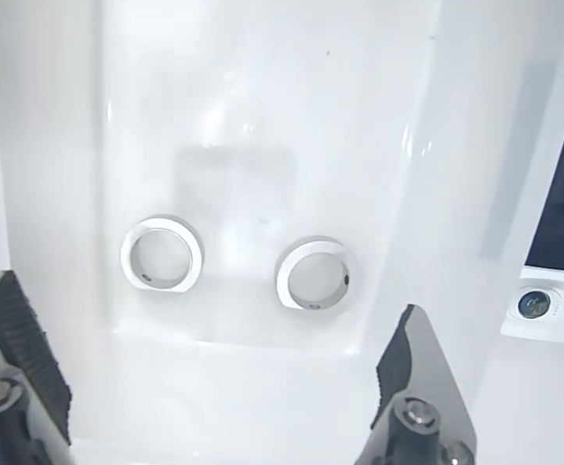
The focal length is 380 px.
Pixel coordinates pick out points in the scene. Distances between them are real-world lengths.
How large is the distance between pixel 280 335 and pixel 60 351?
0.509 feet

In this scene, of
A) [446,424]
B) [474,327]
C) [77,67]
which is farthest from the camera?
[474,327]

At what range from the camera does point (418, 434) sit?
0.079m

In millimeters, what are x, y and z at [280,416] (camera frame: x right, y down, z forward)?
(1, 132, 259)

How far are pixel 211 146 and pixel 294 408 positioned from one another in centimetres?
18.5

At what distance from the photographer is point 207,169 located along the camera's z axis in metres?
0.221

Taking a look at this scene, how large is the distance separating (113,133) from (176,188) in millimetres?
47

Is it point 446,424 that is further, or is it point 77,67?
point 77,67

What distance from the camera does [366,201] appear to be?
23.4cm

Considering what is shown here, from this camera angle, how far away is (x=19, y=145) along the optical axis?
20.6 centimetres

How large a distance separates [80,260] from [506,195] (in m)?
0.259

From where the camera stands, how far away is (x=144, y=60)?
0.677 feet

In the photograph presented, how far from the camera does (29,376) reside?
0.080 metres

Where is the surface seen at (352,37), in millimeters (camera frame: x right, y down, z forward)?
(35, -100, 217)

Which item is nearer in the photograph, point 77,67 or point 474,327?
point 77,67

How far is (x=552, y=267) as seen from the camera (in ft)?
2.164

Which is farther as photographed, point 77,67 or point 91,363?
point 91,363

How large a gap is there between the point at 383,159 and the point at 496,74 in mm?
70

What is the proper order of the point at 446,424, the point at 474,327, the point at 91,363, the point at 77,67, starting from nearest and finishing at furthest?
the point at 446,424, the point at 77,67, the point at 91,363, the point at 474,327

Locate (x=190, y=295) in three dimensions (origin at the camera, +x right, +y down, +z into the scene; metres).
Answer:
(-0.058, 0.040, 0.235)

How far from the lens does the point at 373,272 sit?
0.245 meters

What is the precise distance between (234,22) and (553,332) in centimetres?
75.3

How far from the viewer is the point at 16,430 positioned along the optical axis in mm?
62
